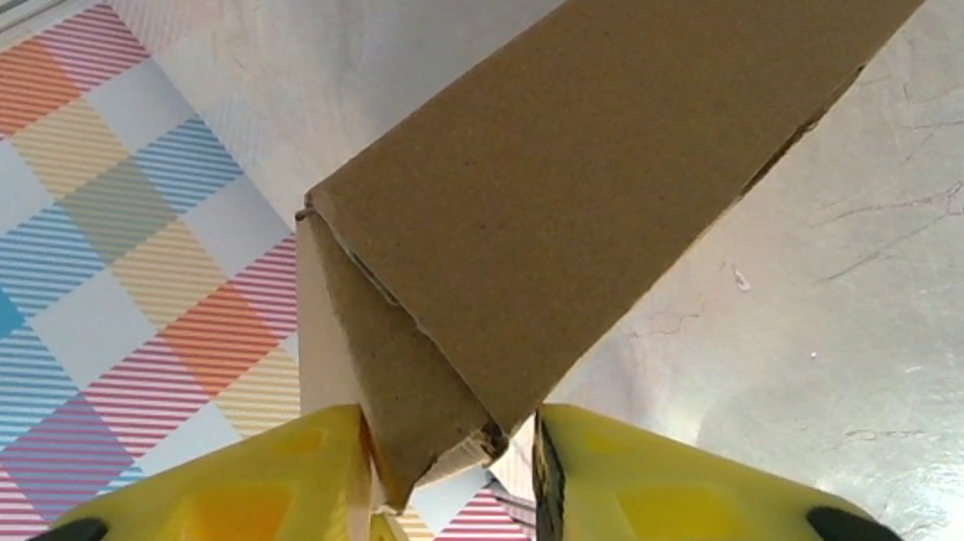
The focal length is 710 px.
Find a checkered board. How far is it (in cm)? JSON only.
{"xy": [83, 268], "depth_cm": 71.7}
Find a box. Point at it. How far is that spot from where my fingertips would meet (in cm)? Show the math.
Where the fingertips would meet: pixel (452, 439), depth ≈ 9.3 cm
Box: pixel (475, 247), depth ≈ 9.1 cm
Forward = object depth - fingertip depth = 9.1 - 9.3 = -0.2 cm
Right of the fingertips ≈ 0.3 cm
Down from the fingertips ≈ -2.6 cm
Distance = sqrt(forward^2 + right^2 + down^2) = sqrt((-0.2)^2 + 0.3^2 + (-2.6)^2) = 2.6 cm
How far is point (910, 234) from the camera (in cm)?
18.9
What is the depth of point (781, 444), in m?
0.294
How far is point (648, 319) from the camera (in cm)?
31.5
